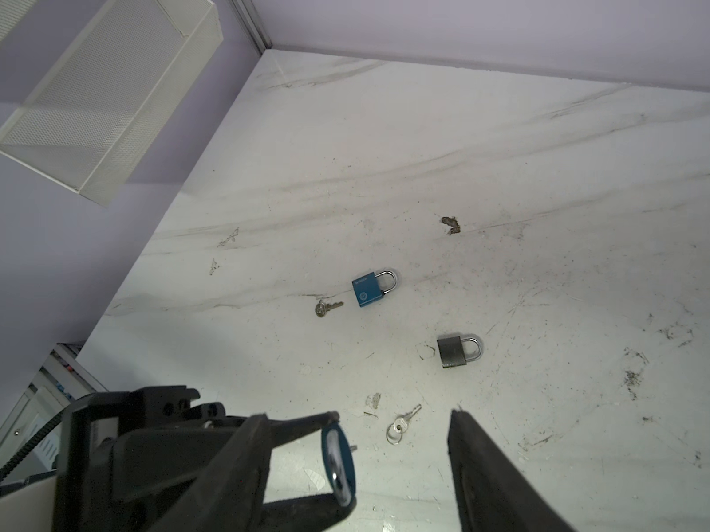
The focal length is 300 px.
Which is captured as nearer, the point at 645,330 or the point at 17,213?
the point at 645,330

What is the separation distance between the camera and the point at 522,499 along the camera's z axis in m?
0.062

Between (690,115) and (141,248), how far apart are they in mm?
915

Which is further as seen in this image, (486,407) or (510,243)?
(510,243)

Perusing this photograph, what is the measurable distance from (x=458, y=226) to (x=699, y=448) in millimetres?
314

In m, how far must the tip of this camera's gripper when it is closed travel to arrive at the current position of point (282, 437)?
0.039

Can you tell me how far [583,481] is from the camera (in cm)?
30.5

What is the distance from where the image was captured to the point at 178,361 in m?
0.475

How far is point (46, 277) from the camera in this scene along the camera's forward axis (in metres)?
0.497

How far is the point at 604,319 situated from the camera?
34.2 centimetres

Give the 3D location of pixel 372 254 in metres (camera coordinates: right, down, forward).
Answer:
(0.025, -0.017, 0.444)

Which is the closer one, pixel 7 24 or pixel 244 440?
pixel 244 440

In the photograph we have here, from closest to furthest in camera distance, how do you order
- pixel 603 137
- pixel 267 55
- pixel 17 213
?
pixel 603 137
pixel 17 213
pixel 267 55

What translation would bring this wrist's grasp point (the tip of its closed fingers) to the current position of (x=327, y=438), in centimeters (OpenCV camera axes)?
(-1.0, 1.7, 2.7)

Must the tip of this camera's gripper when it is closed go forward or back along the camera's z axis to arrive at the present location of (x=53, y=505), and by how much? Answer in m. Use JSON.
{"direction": "forward", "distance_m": 0.025}

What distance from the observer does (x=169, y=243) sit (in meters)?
0.562

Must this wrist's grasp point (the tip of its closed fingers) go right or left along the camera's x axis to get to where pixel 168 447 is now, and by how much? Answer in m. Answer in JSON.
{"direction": "left", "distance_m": 0.069}

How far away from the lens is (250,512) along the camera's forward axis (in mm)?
82

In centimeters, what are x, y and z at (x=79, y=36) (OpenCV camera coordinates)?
(-39.7, -31.0, 42.0)

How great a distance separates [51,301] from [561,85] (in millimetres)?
899

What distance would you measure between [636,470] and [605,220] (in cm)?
25.7

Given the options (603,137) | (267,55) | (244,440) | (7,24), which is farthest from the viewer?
(267,55)

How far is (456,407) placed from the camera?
35.5 cm

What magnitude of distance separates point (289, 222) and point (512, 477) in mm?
474

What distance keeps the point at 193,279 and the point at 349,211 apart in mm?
292

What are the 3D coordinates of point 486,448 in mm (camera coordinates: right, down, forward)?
(33, 43, 76)

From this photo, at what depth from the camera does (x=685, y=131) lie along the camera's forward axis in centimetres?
38.1
